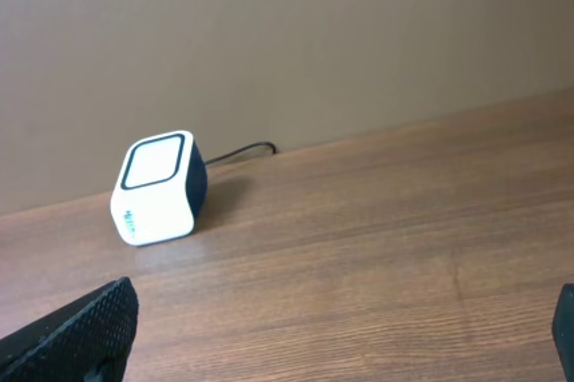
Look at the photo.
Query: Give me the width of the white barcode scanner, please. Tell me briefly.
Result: The width across the white barcode scanner works out to 11.1 cm.
